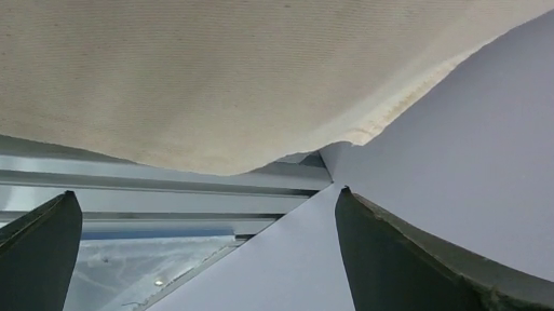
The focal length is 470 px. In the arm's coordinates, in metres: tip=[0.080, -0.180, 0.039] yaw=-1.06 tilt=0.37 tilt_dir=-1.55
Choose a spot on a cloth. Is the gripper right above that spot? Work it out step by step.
Cloth: at (192, 28)
Spot straight below the gripper: (184, 141)
Offset right in the picture ≈ 0.007 m
Offset up in the picture ≈ 0.044 m
Picture right, in the arm's axes = (cos(yaw), sin(yaw)) = (cos(-1.06), sin(-1.06)) = (0.489, -0.872)
Picture up, in the arm's axes = (-sin(yaw), cos(yaw)) = (0.872, 0.489)
Move = offset right × picture right + offset up × picture up = 0.007 × (0.489, -0.872) + 0.044 × (0.872, 0.489) = (0.042, 0.015) m
New position = tip + move = (0.080, -0.180) + (0.042, 0.015) = (0.122, -0.165) m
Length of the move = √(0.042² + 0.015²) = 0.045 m
Lined up (within 0.02 m)? 0.045 ≥ 0.02, so no
